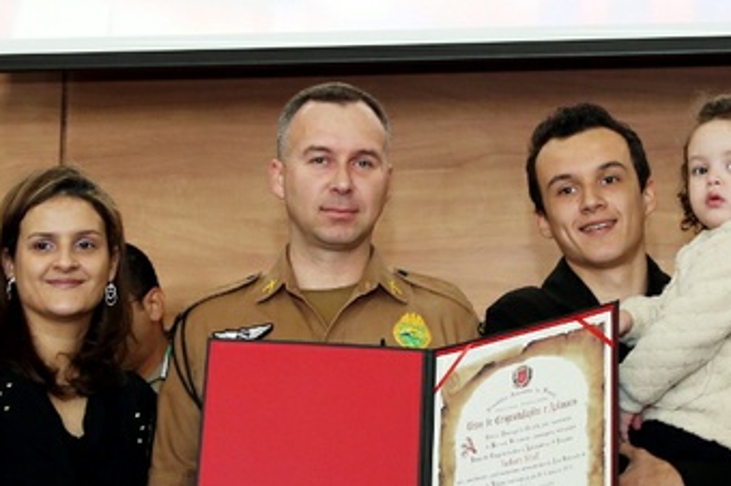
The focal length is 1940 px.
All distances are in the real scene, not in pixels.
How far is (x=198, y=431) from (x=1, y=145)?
1795 mm

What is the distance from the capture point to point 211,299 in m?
3.07

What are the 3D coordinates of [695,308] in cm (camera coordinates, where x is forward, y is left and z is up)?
(260, -44, -9)

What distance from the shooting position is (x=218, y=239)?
13.9 ft

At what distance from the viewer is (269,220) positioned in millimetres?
4243

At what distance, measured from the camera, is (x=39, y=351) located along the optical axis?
2902 mm

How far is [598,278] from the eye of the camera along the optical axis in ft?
9.69

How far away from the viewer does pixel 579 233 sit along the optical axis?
2.93 metres

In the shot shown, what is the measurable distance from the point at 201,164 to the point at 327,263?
1.31m

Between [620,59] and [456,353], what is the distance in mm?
1656

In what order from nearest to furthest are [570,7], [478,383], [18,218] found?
[478,383] < [18,218] < [570,7]

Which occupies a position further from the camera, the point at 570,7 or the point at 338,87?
the point at 570,7

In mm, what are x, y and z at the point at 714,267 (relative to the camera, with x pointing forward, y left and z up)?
(2644, -477, -34)

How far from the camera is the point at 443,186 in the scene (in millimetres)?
4221

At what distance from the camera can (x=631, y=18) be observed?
4035mm

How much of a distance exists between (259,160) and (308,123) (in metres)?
1.25

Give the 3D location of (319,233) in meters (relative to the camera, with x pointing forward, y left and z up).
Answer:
(3.00, 0.07, 0.01)

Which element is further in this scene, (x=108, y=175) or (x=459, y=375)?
(x=108, y=175)

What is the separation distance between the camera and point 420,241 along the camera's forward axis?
4202 mm

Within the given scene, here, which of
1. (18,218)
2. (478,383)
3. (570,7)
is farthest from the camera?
(570,7)

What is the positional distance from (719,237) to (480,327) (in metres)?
0.52

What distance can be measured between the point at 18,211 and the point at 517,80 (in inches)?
61.9
